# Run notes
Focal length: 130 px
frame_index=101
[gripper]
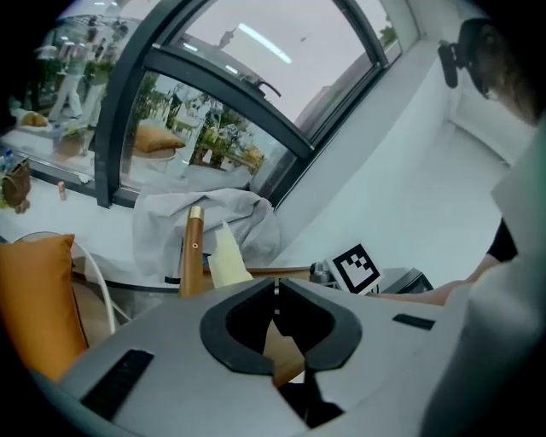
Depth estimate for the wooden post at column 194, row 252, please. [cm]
15.5cm
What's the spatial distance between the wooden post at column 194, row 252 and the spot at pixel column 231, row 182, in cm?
69.3cm
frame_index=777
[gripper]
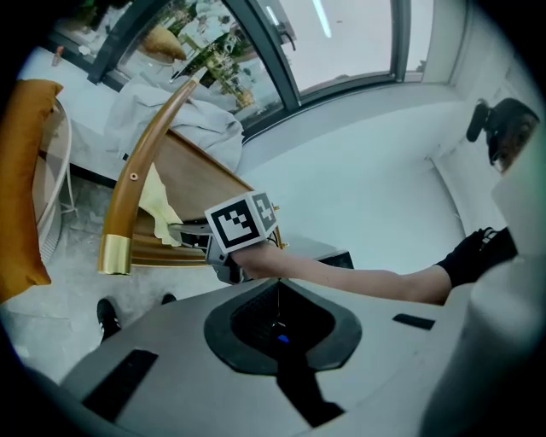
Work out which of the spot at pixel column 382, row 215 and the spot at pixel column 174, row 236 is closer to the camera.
The spot at pixel column 174, row 236
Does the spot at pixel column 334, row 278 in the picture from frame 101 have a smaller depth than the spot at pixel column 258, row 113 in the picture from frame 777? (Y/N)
Y
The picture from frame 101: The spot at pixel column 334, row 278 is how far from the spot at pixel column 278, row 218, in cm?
65.2cm
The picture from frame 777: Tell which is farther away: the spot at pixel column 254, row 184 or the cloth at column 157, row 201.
The spot at pixel column 254, row 184
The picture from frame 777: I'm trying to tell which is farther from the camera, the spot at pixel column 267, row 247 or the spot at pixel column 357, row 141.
The spot at pixel column 357, row 141
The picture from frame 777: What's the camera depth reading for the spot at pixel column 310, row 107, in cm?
61.6cm
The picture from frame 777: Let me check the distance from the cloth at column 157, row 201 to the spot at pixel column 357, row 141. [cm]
94.7cm
